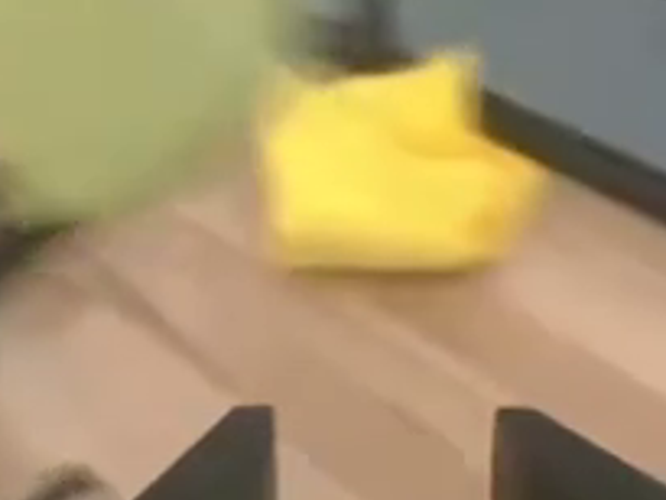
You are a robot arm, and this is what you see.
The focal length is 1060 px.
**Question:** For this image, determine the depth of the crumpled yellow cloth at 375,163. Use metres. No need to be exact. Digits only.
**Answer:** 0.64

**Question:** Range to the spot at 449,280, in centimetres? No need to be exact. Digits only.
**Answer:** 61

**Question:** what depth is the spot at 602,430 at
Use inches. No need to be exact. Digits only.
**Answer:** 21

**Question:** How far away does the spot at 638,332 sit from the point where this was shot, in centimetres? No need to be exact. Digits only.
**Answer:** 58

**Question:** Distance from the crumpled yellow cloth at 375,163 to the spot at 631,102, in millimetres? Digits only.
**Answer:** 1397

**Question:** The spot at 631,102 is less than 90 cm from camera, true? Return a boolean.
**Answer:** false

